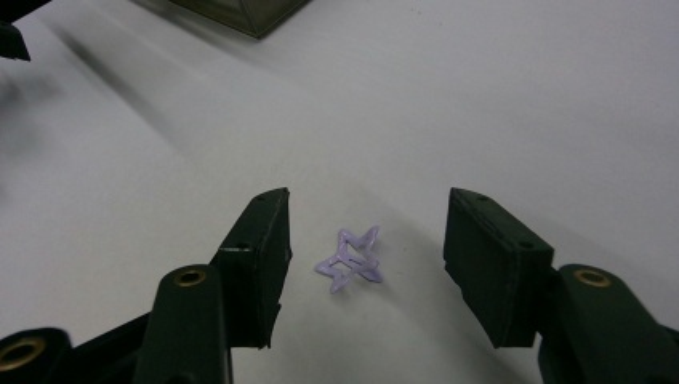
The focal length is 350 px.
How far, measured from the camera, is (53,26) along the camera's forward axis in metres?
0.332

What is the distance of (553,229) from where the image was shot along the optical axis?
4.77 inches

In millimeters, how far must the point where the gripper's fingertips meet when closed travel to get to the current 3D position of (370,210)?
30

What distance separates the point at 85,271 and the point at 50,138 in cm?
12.4

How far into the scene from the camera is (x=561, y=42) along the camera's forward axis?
16.9 cm

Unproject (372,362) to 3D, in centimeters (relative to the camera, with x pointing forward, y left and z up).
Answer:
(11.2, -1.1, -5.5)

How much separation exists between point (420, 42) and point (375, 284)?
0.455 feet

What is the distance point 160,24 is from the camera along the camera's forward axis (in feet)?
0.923

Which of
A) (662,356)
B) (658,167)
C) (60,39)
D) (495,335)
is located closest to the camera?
(662,356)

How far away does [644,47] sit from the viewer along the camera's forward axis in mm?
155

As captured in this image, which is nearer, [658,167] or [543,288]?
[543,288]

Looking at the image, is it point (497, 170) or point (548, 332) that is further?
point (497, 170)

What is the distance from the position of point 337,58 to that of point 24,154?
0.692 feet

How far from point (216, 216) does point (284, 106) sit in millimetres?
70

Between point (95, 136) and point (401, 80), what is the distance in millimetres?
190

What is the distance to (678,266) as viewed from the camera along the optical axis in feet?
0.350

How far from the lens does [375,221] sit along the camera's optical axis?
139 mm

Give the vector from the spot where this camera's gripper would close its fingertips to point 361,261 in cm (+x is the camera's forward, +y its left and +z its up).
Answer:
(1.8, 0.0, -2.0)

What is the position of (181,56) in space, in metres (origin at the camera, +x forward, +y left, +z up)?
(0.245, 0.111, 0.096)

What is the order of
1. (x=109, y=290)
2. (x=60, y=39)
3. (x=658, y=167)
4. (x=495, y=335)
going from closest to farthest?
(x=495, y=335) < (x=658, y=167) < (x=109, y=290) < (x=60, y=39)

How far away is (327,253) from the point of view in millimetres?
136

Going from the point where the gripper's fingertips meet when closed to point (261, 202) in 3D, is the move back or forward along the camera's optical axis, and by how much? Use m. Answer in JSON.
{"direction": "back", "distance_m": 0.021}

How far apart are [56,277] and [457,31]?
23.8 cm

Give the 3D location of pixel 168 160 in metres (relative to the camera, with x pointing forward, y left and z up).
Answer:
(0.188, 0.092, 0.017)

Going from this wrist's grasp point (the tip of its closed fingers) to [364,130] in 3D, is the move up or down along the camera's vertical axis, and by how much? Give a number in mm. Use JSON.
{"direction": "up", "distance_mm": 36}

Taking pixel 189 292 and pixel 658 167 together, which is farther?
pixel 658 167

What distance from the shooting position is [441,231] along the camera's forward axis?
131 millimetres
